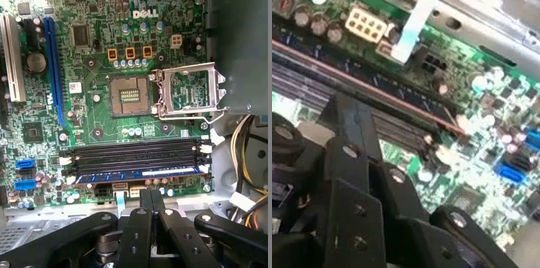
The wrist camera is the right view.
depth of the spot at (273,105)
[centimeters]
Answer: 23.9 centimeters
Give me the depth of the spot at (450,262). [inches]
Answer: 3.6 inches
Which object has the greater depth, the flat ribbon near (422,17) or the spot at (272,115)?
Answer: The flat ribbon near (422,17)
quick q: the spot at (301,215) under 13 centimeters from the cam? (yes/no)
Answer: Yes
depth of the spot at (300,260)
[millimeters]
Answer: 80 millimeters
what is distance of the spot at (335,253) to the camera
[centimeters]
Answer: 7.5 centimeters
